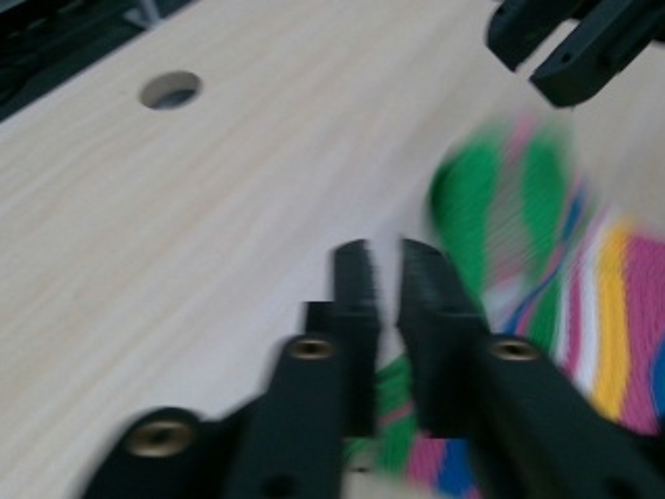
(1) How far is the surface at column 408, row 44 beyond the surface at column 204, row 250 as seen from the camera?
a. 106 mm
b. 170 mm
c. 66 mm
d. 41 mm
Solution: a.
(2) Kindly provide the distance between the surface at column 373, row 38 and the surface at column 393, row 275.
a. 236 mm
b. 112 mm
Solution: a.
(3) Does the surface at column 312, row 84 lie beyond 180 mm of the camera?
a. Yes
b. No
Solution: a.
(4) Work out whether the surface at column 373, row 38 or the surface at column 393, row 275 is the more distant one.
a. the surface at column 373, row 38
b. the surface at column 393, row 275
Solution: a.
(5) What is the depth value of the surface at column 1, row 464?
a. 438 mm
b. 210 mm
Solution: b.
(6) Tell me the distance between the surface at column 312, row 84 and the surface at column 204, row 250.
a. 76 mm
b. 166 mm
Solution: b.
(7) So how far away from us is the surface at column 443, row 136 in this picture?
a. 181 mm
b. 309 mm
Solution: b.
